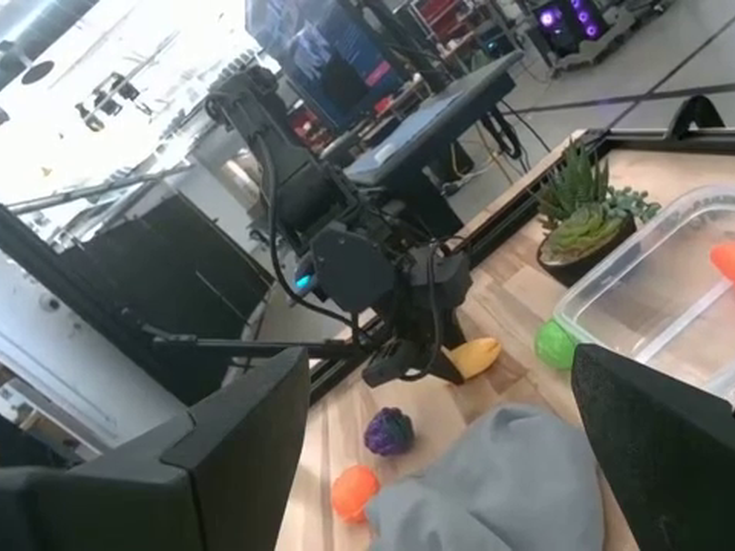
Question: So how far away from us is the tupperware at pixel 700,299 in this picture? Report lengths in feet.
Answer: Roughly 1.3 feet

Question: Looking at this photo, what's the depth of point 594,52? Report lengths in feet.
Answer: Roughly 13.9 feet

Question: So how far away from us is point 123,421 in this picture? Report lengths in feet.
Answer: Roughly 12.9 feet

